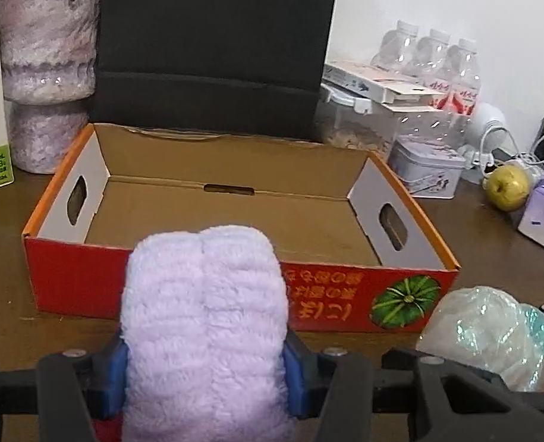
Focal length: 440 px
**Question:** Estimate the camera's range to the black paper bag at <216, 18>.
[A] 17.4 inches [B] 6.7 inches [C] 4.1 inches [D] 10.7 inches
**Answer:** A

**Question:** Work out how far the green apple at <506, 186> is from the camera's viewpoint.
[A] 23.5 inches [B] 12.3 inches
**Answer:** A

**Question:** Range to the ball at <489, 335>?
[A] 23.9 inches [B] 3.0 inches [C] 11.9 inches [D] 6.0 inches
**Answer:** D

**Question:** Range to the surface at <398, 301>?
[A] 13.2 inches [B] 29.6 inches [C] 19.8 inches [D] 8.8 inches
**Answer:** A

**Question:** Kindly provide the distance between the fluffy lilac towel roll at <204, 335> and the surface at <323, 314>.
[A] 8.8 inches [B] 6.1 inches
**Answer:** A

**Question:** What's the camera depth reading for the red cardboard box at <76, 278>?
[A] 11.2 inches [B] 16.0 inches
**Answer:** A

